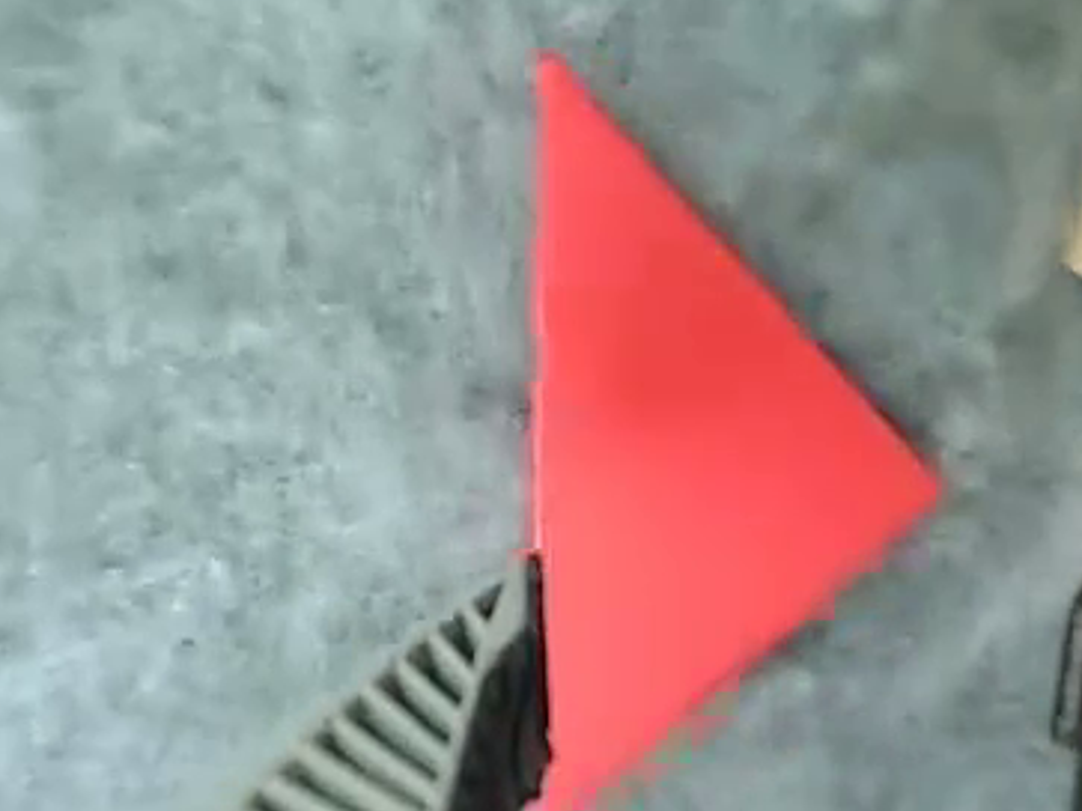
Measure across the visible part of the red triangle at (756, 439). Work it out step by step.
True size ~ 4.2 cm
Endpoints: (532, 443), (901, 437)
Size in the image = sqrt((901 - 532)**2 + (443 - 437)**2) = 369 px
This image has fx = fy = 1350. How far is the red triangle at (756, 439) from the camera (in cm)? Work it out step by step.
Distance from the camera = focal length * true size / size in the image = 1350 * 4.2 / 369 = 15.4 cm
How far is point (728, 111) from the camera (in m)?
0.15
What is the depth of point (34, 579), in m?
0.16
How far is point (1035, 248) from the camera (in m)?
0.15
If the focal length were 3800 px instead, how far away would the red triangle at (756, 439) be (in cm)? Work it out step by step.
Distance from the camera = focal length * true size / size in the image = 3800 * 4.2 / 369 = 43.3 cm
